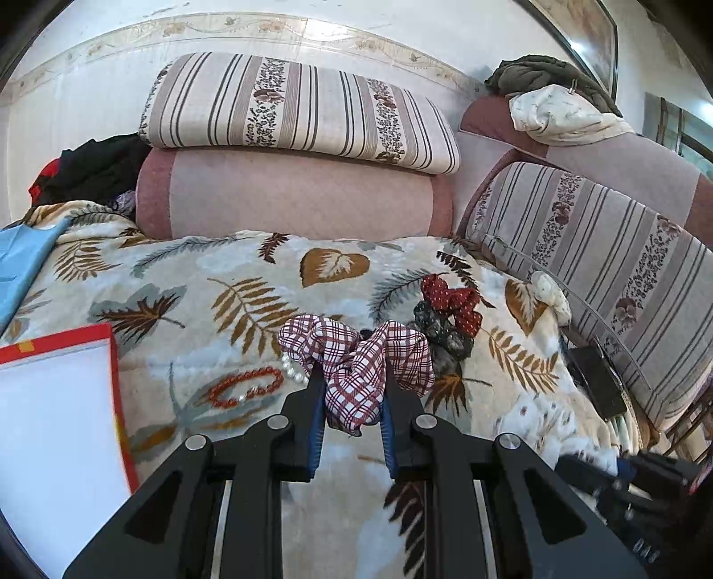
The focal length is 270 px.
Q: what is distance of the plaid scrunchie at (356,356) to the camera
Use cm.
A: 10.6 cm
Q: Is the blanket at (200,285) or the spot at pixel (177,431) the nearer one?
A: The spot at pixel (177,431)
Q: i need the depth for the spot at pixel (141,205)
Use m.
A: 0.430 m
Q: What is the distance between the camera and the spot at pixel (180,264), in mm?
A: 372 mm
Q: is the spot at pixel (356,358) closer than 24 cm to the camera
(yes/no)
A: Yes
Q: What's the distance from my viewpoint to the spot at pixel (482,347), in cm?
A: 36.3 cm
